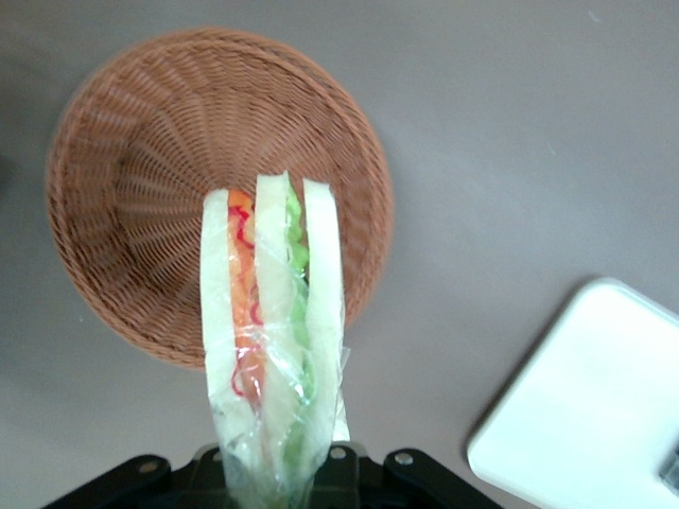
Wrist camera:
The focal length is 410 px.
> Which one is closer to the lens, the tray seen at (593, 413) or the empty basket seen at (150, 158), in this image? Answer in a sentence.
The empty basket is closer to the camera.
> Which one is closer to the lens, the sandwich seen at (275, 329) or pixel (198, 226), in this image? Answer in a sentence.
The sandwich seen at (275, 329) is closer to the camera.
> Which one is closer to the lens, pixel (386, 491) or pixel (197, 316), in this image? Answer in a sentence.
Pixel (386, 491) is closer to the camera.
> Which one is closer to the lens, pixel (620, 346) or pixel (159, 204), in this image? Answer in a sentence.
Pixel (159, 204) is closer to the camera.
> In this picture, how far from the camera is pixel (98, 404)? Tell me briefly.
448 millimetres.
